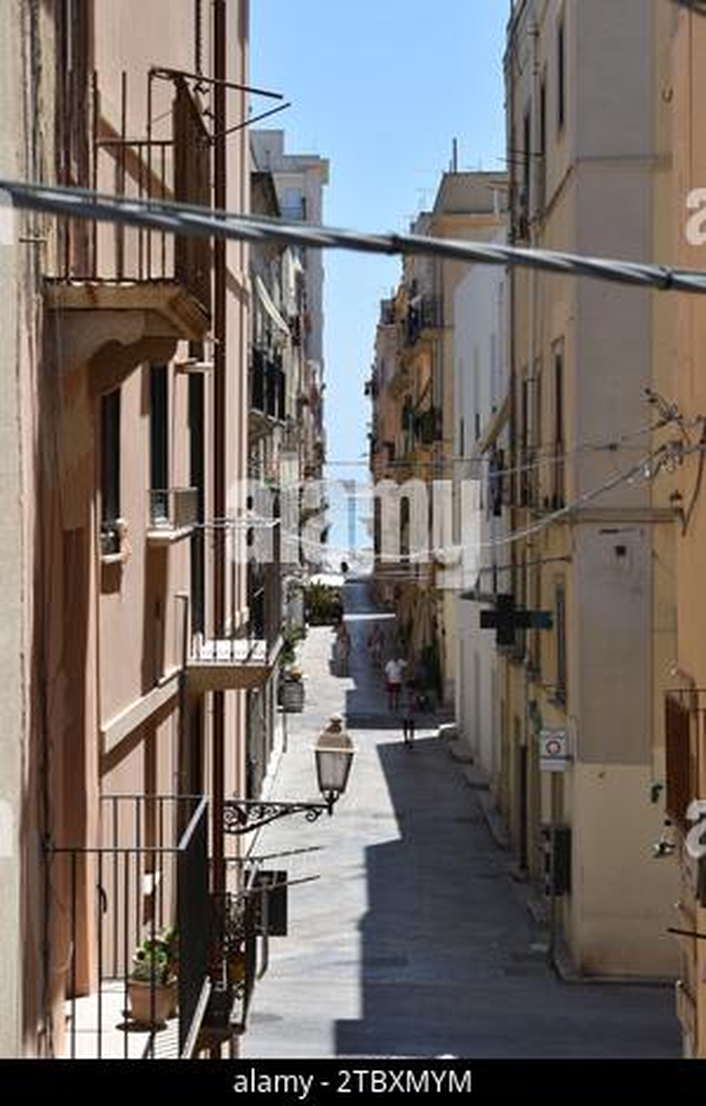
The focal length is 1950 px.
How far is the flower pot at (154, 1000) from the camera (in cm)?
985.2
